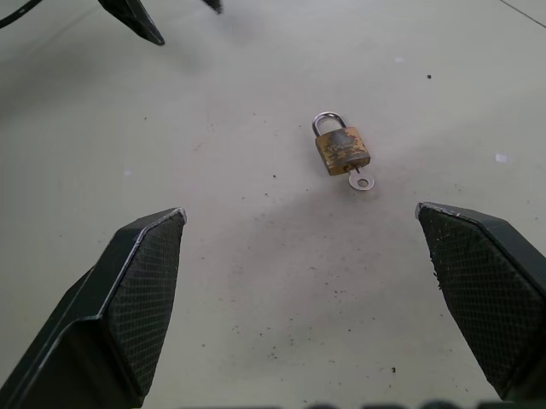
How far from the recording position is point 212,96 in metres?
0.24

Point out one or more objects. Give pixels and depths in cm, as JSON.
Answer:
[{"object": "key", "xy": [360, 180], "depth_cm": 18.7}, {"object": "brass padlock", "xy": [342, 148], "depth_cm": 19.0}]

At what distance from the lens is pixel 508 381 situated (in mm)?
64

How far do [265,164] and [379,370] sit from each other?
12.4 cm

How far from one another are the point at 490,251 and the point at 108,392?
80mm

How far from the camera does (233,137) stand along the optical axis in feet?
0.71

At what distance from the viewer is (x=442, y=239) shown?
0.293 ft

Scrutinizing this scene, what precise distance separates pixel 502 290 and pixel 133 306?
0.237 feet

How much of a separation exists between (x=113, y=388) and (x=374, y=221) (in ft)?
0.46

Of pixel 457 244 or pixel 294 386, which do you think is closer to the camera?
pixel 457 244

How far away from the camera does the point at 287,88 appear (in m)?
0.23

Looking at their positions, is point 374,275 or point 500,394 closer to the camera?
point 500,394

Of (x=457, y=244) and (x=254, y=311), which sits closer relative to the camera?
(x=457, y=244)

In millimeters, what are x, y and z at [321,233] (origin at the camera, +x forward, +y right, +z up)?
(174, 27, -15)

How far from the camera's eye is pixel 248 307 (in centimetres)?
15.7

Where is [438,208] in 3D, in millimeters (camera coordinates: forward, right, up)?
(93, 47, -1)

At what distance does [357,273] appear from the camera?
0.16 metres

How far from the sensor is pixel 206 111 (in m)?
0.23
